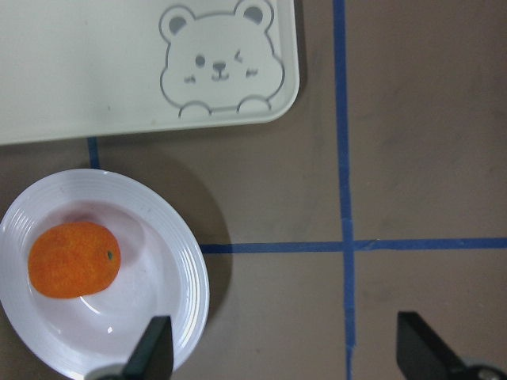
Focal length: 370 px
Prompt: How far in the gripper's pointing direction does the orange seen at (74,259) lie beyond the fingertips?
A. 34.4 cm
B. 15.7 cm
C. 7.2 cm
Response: B

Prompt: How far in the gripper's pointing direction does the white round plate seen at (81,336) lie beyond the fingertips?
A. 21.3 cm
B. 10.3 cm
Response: A

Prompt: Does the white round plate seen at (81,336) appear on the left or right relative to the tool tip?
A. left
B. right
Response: A

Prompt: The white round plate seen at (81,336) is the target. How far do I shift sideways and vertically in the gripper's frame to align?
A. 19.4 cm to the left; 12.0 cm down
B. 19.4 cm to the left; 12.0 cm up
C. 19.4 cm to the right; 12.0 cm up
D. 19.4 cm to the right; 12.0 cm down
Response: A

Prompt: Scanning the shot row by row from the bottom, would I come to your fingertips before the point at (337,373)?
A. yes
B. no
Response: B

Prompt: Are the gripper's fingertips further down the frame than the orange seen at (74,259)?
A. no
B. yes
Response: B

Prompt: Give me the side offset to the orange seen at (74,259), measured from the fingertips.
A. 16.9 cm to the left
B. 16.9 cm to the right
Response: A

